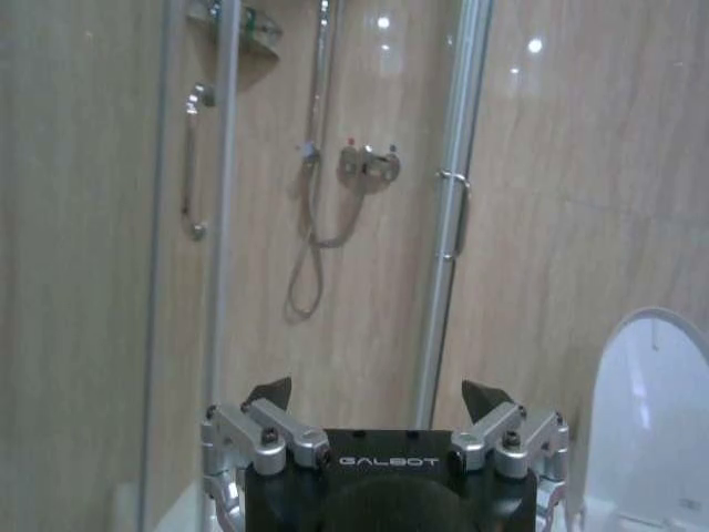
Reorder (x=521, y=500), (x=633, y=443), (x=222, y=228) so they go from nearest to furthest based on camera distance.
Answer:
(x=521, y=500)
(x=222, y=228)
(x=633, y=443)

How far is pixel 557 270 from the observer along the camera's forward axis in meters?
1.191

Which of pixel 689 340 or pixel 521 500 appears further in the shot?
pixel 689 340

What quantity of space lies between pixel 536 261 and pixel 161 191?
1.110 meters

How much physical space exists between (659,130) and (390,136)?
0.855m

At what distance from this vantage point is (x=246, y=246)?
1.241 metres

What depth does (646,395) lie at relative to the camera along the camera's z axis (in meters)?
0.892

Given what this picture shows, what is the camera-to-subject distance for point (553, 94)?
1162 mm

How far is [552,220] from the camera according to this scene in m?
1.183

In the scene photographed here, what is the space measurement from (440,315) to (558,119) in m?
0.711

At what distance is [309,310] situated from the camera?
1238mm

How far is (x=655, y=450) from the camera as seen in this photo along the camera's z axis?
889 mm

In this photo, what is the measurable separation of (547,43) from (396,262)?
71.9cm

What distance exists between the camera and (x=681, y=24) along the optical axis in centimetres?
111.1

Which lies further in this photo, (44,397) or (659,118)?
(659,118)

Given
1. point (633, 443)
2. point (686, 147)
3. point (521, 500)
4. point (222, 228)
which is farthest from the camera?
point (686, 147)

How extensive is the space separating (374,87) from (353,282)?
490mm

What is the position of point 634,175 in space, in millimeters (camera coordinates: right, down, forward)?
(883, -234, 1156)

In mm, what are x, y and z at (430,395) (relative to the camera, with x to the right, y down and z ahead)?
(172, 228, 890)

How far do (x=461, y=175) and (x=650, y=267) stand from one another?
812mm

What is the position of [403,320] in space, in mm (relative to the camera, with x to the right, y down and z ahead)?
(145, 123, 1216)

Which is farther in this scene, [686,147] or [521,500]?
[686,147]

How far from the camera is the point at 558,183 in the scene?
1.175m
